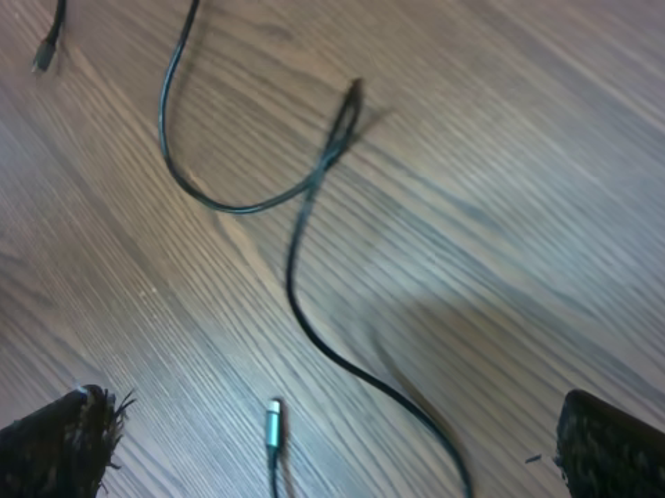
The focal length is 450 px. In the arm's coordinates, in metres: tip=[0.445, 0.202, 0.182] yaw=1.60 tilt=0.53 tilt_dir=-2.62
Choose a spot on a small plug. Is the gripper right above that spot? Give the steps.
Small plug: pixel (46, 50)
Where the gripper would land: (424, 313)
Error right in the picture ~ -0.299 m
Error up in the picture ~ 0.198 m
Picture right, in the arm's axes = (cos(yaw), sin(yaw)) = (cos(1.60), sin(1.60)) = (-0.029, 1.000)
Picture up, in the arm's axes = (-sin(yaw), cos(yaw)) = (-1.000, -0.029)
Move = error right * picture right + error up * picture up = -0.299 * (-0.029, 1.000) + 0.198 * (-1.000, -0.029) = (-0.189, -0.305) m
New position = tip + move = (0.445, 0.202) + (-0.189, -0.305) = (0.256, -0.103) m
Distance to move = sqrt((-0.189)**2 + (-0.305)**2) = 0.359 m
Lined up (within 0.02 m)? 0.359 >= 0.02, so no
